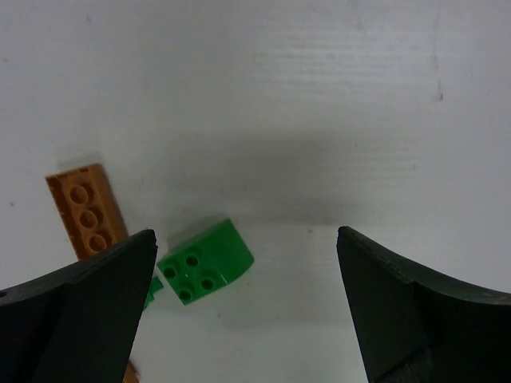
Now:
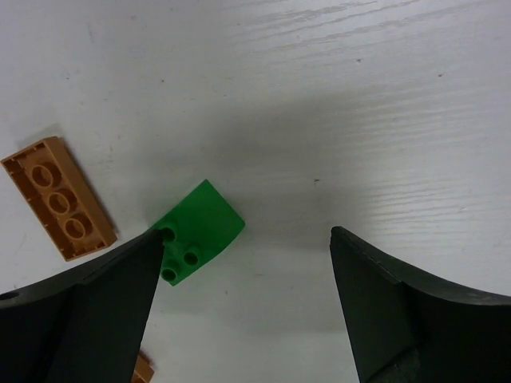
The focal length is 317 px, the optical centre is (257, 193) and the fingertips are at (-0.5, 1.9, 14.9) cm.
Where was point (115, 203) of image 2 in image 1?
[136, 225]
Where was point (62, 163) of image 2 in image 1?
[99, 187]
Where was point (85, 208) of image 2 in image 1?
[111, 226]
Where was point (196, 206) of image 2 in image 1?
[210, 234]
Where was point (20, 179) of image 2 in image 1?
[58, 195]
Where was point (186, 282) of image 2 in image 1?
[199, 303]
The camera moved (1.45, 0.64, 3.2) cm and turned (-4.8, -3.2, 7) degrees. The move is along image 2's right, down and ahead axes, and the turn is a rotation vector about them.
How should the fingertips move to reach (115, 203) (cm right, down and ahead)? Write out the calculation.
Match in image 1: (136, 225)
Lens distortion: small
Without the rotation = (136, 225) rotated by (4.8, 3.2, -7) degrees = (160, 211)
Disparity in x = 160 − 115 = 45 px
Pixels from centre = 160 − 257 = -97 px
Depth = (focal length × move right − pixels from centre × move ahead) ÷ disparity = (317 × 1.45 − (-97) × 3.2) ÷ 45 = (459.65 − (-310.4)) ÷ 45 = 770.05 ÷ 45 = 17.1 cm
Right of the camera = (x − centre x) × depth ÷ focal length = (115 − 257) × 17.1 ÷ 317 = -7.7 cm
Down from the camera = (y − centre y) × depth ÷ focal length = (203 − 193) × 17.1 ÷ 317 = 0.5 cm
Offset = (right, down, depth) − fingertips = (-7.7, 0.5, 17.1) − (-0.5, 1.9, 14.9) = (-7.2, -1.4, 2.2) cm
Would the fingertips close on that exact spot? no
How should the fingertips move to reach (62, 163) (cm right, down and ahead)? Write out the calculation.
Match in image 1: (99, 187)
Lens distortion: small
Without the rotation = (99, 187) rotated by (4.8, 3.2, -7) degrees = (119, 179)
Disparity in x = 119 − 62 = 57 px
Pixels from centre = 119 − 257 = -138 px
Depth = (focal length × move right − pixels from centre × move ahead) ÷ disparity = (317 × 1.45 − (-138) × 3.2) ÷ 57 = (459.65 − (-441.6)) ÷ 57 = 901.25 ÷ 57 = 15.8 cm
Right of the camera = (x − centre x) × depth ÷ focal length = (62 − 257) × 15.8 ÷ 317 = -9.7 cm
Down from the camera = (y − centre y) × depth ÷ focal length = (163 − 193) × 15.8 ÷ 317 = -1.5 cm
Offset = (right, down, depth) − fingertips = (-9.7, -1.5, 15.8) − (-0.5, 1.9, 14.9) = (-9.2, -3.4, 0.9) cm
Would the fingertips close on that exact spot? no
